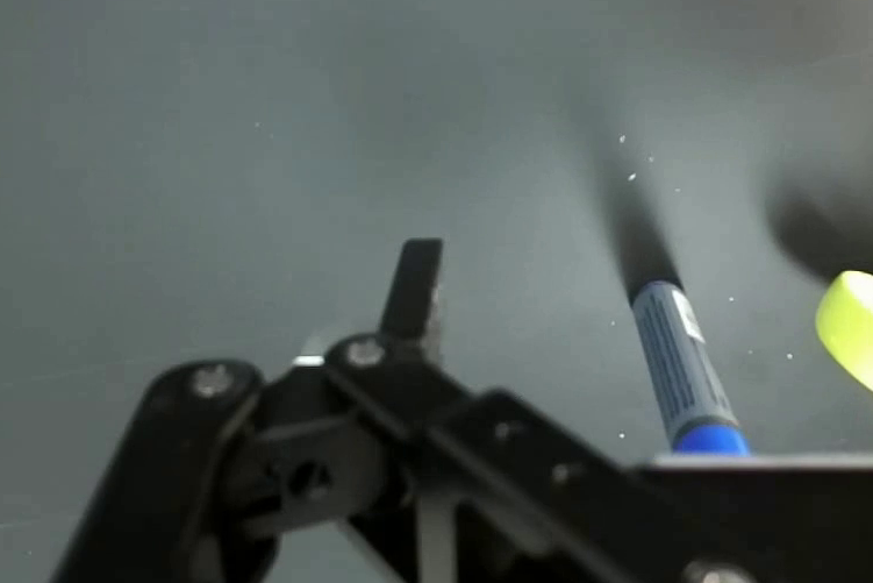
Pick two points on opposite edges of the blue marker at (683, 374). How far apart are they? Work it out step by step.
True size ≈ 1.6 cm
Edges: (653, 386), (709, 364)
Size in the image = √((709 - 653)² + (386 - 364)²) = 60 px
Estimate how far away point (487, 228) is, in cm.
28.7
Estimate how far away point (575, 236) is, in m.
0.29
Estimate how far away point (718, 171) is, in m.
0.28
